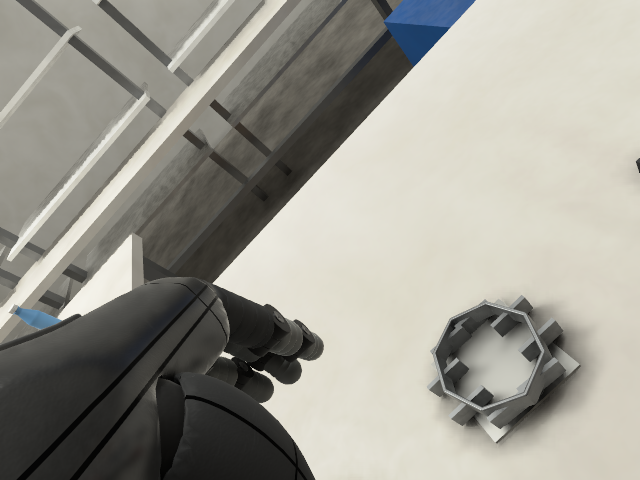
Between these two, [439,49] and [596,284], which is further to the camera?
[439,49]

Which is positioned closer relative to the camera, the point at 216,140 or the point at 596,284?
the point at 596,284

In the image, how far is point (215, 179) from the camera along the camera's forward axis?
3.955 meters

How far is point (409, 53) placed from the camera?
206.8 cm

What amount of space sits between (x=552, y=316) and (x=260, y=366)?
0.430 metres

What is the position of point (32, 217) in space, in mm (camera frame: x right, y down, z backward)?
(-1859, -145, -2767)

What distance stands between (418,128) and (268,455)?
84.6 cm

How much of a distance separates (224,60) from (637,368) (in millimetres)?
2310

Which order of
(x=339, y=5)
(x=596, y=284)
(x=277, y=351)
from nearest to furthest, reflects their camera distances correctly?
(x=277, y=351) < (x=596, y=284) < (x=339, y=5)

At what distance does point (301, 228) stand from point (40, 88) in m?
3.885

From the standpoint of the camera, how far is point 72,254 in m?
2.280

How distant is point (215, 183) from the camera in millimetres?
3899

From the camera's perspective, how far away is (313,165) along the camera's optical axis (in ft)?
9.422

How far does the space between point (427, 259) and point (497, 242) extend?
0.107 meters

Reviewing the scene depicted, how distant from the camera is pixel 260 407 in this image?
81mm

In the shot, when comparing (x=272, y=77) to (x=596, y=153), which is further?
(x=272, y=77)

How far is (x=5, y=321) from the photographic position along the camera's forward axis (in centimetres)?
233.8

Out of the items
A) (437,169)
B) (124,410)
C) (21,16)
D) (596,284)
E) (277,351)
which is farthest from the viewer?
(21,16)

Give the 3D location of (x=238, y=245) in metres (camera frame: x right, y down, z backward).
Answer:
(-0.563, 0.038, -2.955)

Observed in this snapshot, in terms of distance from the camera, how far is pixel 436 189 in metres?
0.726

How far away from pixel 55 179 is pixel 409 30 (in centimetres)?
367.8

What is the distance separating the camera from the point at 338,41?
380.7 centimetres

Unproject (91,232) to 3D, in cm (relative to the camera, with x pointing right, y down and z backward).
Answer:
(-120.9, -4.0, -226.3)
